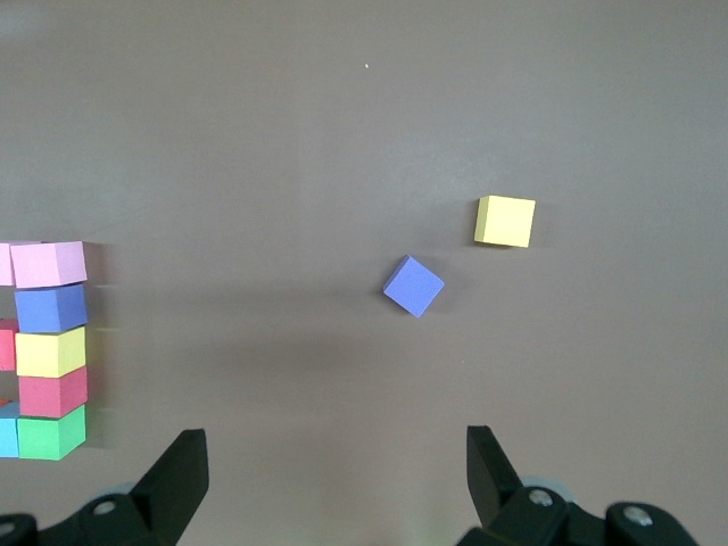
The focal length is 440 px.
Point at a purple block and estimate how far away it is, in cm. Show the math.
Location: (413, 284)
Opposite edges: (394, 272), (432, 301)
Size in pixels = sqrt((432 - 394)**2 + (301 - 272)**2) = 48 px
Physical size ~ 6.4 cm
Depth = focal length * physical size / size in pixels = 440 * 6.4 / 48 = 58.7 cm
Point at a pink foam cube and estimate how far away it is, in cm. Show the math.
Location: (8, 324)
Opposite edges: (9, 320), (9, 370)
Size in pixels = 370 - 320 = 50 px
Physical size ~ 7.3 cm
Depth = focal length * physical size / size in pixels = 440 * 7.3 / 50 = 64.2 cm
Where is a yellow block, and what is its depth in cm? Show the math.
Location: (504, 222)
Opposite edges: (501, 244), (507, 197)
Size in pixels = sqrt((507 - 501)**2 + (244 - 197)**2) = 47 px
Physical size ~ 6.1 cm
Depth = focal length * physical size / size in pixels = 440 * 6.1 / 47 = 57.1 cm
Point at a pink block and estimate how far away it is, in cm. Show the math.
Location: (47, 397)
Opposite edges: (51, 377), (57, 418)
Size in pixels = sqrt((57 - 51)**2 + (418 - 377)**2) = 41 px
Physical size ~ 6.0 cm
Depth = focal length * physical size / size in pixels = 440 * 6.0 / 41 = 64.4 cm
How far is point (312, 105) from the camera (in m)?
0.62
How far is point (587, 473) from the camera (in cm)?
67.8
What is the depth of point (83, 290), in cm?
66.9
